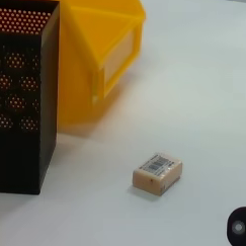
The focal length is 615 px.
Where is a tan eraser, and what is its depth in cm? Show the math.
Location: (155, 173)
Opposite edges: (146, 161), (169, 188)
Span in pixels = sqrt((169 - 146)**2 + (188 - 161)**2) = 35 px
Real span ~ 2.5 cm
Distance = focal length * real span / span in pixels = 615 * 2.5 / 35 = 43.9 cm
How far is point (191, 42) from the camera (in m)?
0.70
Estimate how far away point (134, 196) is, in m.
0.41
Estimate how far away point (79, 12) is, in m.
0.56
